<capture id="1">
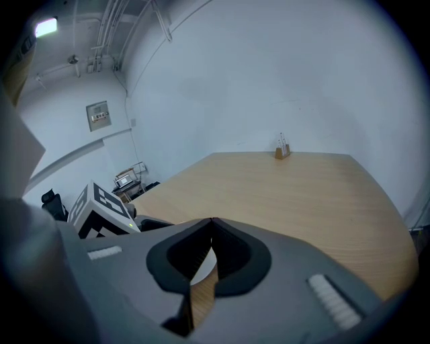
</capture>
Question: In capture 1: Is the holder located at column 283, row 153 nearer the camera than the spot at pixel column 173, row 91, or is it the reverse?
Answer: the holder located at column 283, row 153

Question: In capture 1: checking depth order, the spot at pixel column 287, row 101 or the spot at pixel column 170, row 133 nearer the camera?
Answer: the spot at pixel column 287, row 101

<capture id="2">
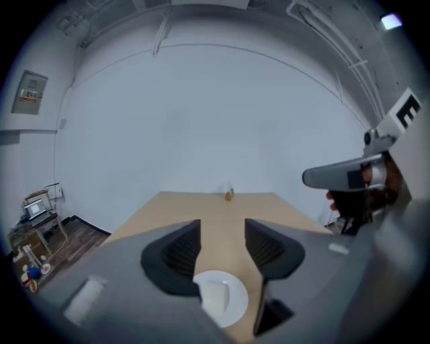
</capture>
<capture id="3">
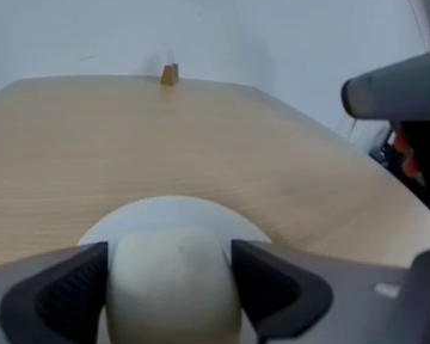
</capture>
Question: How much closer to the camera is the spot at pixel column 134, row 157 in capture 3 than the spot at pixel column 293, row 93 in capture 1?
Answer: 15.4 cm

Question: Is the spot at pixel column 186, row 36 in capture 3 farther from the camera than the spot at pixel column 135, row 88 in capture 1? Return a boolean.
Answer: false

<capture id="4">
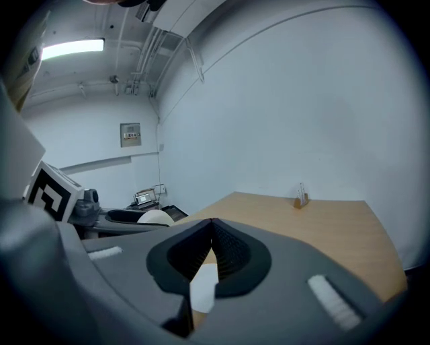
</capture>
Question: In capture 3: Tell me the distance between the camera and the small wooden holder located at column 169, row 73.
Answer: 48.0 cm

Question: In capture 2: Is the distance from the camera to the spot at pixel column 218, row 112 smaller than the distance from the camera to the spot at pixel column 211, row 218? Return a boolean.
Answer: false

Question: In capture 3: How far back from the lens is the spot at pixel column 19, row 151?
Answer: 14.2 cm

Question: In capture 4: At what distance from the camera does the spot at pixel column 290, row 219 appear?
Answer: 37.2 cm

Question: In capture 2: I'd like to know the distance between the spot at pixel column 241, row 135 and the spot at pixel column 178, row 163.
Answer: 51.7 cm

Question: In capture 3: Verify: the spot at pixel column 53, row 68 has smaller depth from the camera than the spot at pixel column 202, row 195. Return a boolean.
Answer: false

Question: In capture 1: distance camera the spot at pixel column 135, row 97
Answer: 121.6 cm

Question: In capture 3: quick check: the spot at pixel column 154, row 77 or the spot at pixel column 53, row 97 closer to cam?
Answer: the spot at pixel column 53, row 97

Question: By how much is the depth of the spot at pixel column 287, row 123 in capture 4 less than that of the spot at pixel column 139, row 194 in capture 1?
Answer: 123.4 cm

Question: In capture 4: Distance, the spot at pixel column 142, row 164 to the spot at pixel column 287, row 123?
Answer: 238.0 cm

